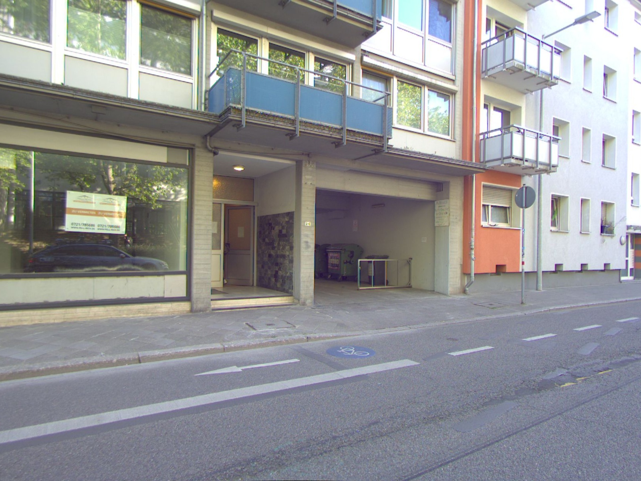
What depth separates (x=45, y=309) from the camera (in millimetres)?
6660

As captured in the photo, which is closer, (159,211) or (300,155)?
(300,155)

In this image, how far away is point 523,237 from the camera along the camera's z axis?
14.3 m

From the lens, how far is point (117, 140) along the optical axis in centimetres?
733

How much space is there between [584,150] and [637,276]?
295 inches

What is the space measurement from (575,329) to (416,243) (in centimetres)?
605

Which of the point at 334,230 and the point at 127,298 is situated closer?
the point at 127,298

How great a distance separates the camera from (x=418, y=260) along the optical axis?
13.5m

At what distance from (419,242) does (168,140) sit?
8.74m

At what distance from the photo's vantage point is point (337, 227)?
56.8ft

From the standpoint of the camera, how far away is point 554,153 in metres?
15.4

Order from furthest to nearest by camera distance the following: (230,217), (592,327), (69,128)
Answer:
1. (230,217)
2. (592,327)
3. (69,128)

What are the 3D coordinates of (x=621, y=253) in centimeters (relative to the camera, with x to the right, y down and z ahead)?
(1435, 59, 1964)

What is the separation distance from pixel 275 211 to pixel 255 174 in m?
1.75

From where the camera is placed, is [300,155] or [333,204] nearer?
[300,155]

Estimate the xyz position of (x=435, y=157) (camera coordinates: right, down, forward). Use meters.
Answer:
(3.02, -2.10, 10.63)

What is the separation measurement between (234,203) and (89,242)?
1159 centimetres

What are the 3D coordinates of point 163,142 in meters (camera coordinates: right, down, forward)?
(-3.15, -1.88, 7.75)

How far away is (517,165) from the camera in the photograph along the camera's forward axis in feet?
42.5

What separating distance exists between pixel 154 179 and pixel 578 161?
15875mm

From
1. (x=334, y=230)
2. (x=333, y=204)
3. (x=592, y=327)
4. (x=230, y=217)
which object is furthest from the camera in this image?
(x=334, y=230)

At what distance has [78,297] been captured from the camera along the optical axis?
7.01 m

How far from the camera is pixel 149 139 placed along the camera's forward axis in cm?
746
